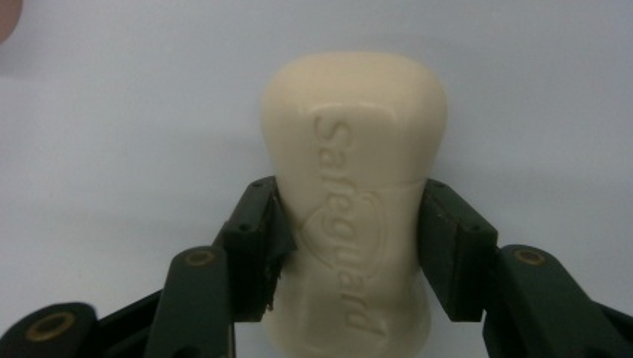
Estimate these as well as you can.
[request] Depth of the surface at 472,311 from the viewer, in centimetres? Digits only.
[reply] 8
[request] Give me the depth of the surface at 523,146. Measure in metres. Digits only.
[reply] 0.12
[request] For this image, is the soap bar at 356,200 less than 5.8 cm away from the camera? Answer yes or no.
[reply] No
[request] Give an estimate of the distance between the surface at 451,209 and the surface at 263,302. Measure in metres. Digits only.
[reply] 0.05
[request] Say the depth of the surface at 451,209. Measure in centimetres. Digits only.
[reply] 8
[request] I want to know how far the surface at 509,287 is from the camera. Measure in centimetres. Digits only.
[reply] 6
